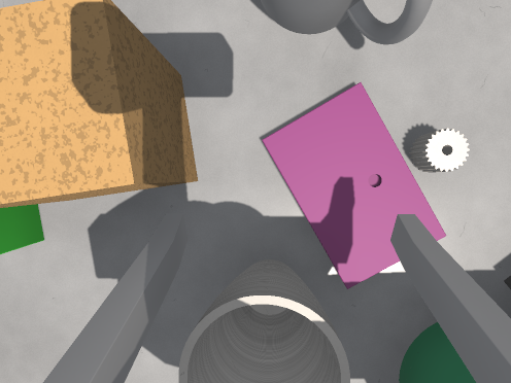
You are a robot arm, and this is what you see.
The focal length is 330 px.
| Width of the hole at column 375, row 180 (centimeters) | 0.8 |
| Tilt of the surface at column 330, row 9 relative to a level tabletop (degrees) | 86 |
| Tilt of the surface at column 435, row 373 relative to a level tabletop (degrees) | 86 |
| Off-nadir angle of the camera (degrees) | 4 |
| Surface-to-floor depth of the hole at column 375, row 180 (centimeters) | 0.4 |
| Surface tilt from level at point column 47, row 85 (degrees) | 0 |
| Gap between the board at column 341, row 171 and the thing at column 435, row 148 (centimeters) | 0.6 |
